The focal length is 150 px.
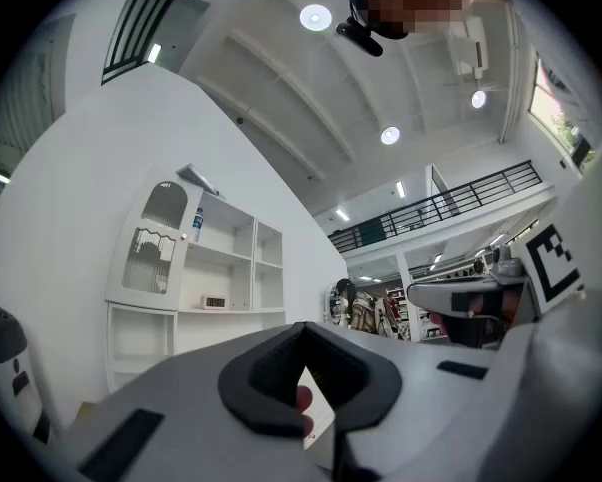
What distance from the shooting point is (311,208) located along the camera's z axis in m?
6.121

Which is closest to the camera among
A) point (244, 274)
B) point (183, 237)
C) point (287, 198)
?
point (183, 237)

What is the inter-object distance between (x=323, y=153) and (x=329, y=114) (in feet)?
4.507

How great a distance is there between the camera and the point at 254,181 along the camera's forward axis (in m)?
1.520

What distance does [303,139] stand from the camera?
4458 millimetres

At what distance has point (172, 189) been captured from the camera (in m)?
0.589

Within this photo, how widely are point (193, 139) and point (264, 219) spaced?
1.017 m

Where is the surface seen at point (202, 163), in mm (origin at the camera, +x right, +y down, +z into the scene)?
(-827, -658, 1059)

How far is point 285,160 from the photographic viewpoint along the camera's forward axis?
4.850m

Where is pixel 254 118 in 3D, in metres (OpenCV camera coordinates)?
(-1.342, -3.571, 3.587)

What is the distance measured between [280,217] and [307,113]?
4.065 m

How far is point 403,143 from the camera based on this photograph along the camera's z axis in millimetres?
3964

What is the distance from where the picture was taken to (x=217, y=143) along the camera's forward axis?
1248 millimetres

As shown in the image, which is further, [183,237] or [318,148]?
[318,148]

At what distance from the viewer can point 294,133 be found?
4259mm

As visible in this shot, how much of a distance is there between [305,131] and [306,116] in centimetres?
48.9

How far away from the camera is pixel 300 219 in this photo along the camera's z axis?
6.618 feet

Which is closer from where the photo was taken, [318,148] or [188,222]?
[188,222]

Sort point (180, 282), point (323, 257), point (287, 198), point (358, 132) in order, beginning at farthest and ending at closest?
point (358, 132), point (323, 257), point (287, 198), point (180, 282)

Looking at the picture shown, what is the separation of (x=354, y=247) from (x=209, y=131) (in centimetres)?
474.8

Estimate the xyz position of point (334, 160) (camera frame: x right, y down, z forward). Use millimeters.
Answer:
(1228, -2969, 5109)

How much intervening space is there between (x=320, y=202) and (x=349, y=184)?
1341 millimetres

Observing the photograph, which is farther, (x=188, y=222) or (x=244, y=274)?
(x=244, y=274)
